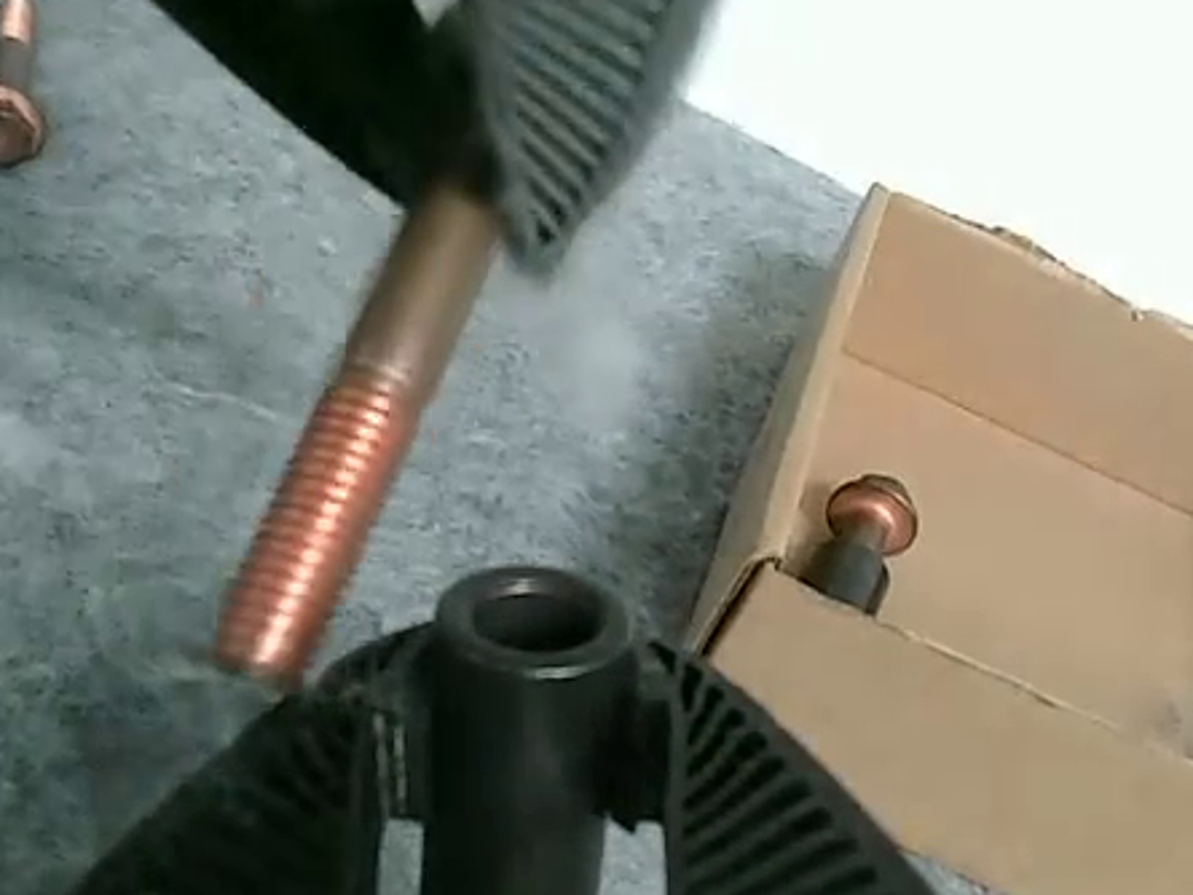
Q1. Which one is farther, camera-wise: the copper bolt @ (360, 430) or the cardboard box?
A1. the cardboard box

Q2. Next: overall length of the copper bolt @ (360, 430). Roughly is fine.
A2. 48 mm

